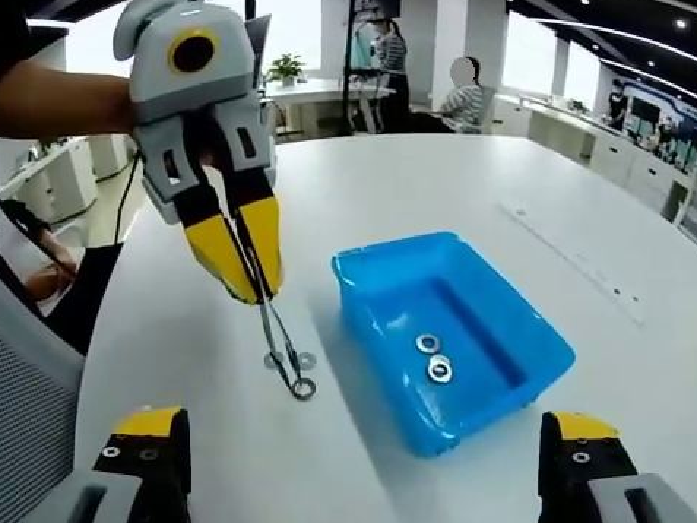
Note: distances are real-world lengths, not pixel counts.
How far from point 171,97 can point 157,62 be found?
0.082 feet

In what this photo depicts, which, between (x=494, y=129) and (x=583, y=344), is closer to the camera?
(x=583, y=344)

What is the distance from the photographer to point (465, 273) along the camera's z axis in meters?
0.266

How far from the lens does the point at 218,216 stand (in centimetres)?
14.2

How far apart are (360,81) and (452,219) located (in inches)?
77.29

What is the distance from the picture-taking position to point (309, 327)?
0.844 ft

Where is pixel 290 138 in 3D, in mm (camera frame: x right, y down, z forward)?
(-628, -1306, 3049)

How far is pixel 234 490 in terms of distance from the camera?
0.144m

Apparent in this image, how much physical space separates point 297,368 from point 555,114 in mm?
3468

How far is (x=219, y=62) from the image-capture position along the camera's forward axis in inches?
5.46

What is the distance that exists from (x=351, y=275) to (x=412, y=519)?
193 mm

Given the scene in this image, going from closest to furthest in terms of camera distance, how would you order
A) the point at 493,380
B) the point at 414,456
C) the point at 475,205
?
the point at 414,456 → the point at 493,380 → the point at 475,205

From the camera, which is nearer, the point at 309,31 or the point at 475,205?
the point at 475,205

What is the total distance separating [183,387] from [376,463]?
155 mm

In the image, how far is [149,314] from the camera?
0.866 ft

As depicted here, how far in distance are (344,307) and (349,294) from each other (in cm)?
3.7

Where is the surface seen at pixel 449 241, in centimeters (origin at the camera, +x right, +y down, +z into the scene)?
(9.4, -1.9, 27.9)

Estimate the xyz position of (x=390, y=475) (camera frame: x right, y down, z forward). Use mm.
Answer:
(24, 131, 155)

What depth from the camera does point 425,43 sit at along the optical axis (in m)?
3.487

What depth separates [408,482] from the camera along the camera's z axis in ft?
0.494

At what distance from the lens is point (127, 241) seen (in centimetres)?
37.8

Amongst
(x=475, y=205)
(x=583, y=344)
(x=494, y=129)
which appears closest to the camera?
(x=583, y=344)
